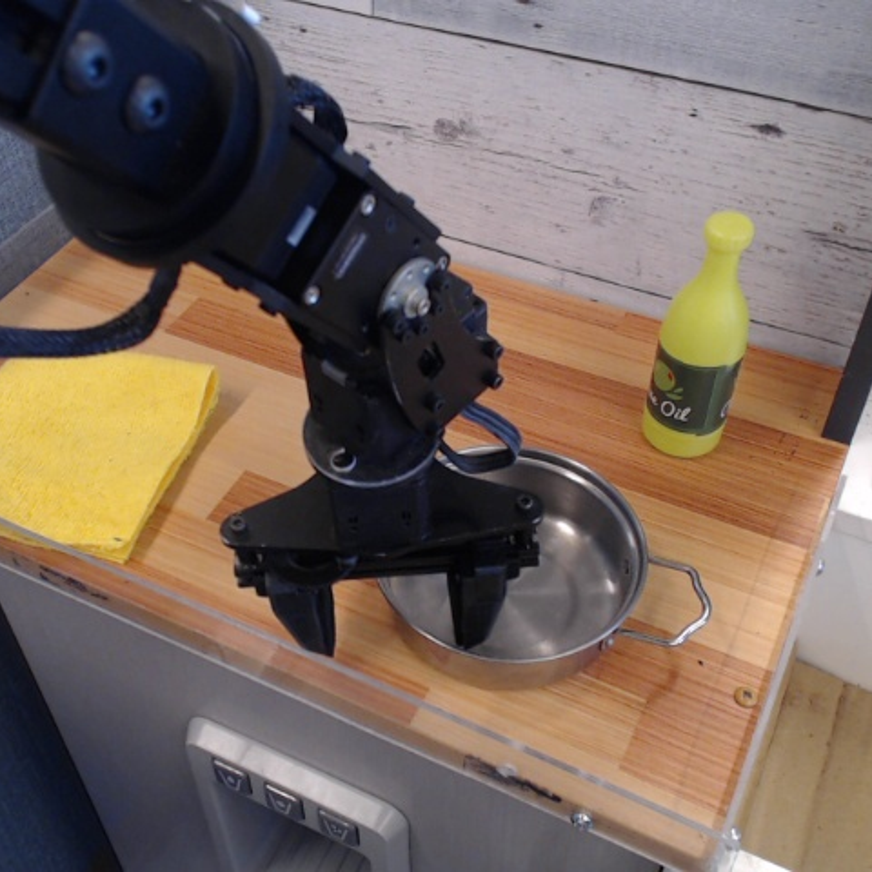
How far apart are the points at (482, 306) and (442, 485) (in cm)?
7.9
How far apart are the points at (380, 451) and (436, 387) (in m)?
0.026
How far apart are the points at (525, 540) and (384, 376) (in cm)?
10.3
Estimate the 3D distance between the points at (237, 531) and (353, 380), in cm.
9.0
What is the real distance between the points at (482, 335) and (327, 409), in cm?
4.7
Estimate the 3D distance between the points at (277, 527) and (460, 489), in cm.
6.0
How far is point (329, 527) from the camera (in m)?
0.348
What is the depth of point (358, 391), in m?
0.282
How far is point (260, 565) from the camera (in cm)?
36.2
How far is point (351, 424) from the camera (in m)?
0.297
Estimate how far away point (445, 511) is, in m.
0.350
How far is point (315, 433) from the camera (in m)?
0.314
